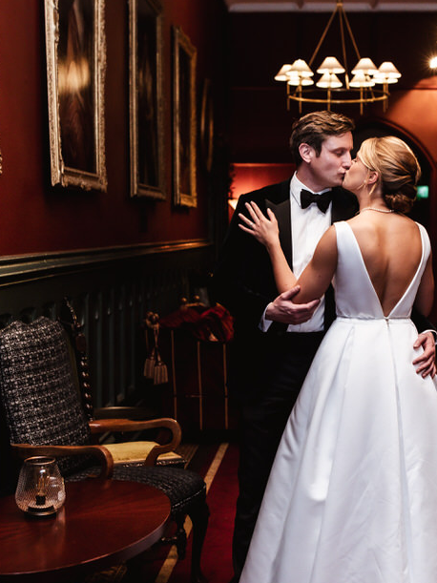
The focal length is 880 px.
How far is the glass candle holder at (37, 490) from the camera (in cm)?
262.1
